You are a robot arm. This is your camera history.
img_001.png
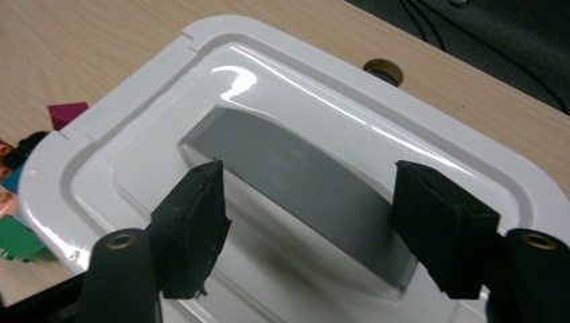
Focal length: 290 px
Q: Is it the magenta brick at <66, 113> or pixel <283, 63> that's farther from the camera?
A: Looks like the magenta brick at <66, 113>.
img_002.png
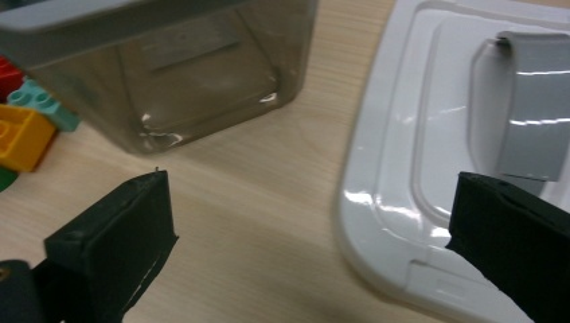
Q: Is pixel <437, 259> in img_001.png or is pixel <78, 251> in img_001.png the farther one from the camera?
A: It would be pixel <78, 251> in img_001.png.
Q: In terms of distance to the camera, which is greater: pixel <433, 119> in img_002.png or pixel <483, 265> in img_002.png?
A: Pixel <433, 119> in img_002.png is further away.
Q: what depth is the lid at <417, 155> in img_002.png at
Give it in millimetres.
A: It's 159 mm away.
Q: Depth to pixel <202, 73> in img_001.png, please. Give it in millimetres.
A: That's 186 mm.
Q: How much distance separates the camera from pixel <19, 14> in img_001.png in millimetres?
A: Pixel <19, 14> in img_001.png sits about 380 mm away.
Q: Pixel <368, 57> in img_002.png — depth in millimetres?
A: The camera is 212 mm from pixel <368, 57> in img_002.png.
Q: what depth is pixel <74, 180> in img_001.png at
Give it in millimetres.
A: The camera is 145 mm from pixel <74, 180> in img_001.png.
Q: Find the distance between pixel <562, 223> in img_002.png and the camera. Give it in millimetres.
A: Its depth is about 59 mm.
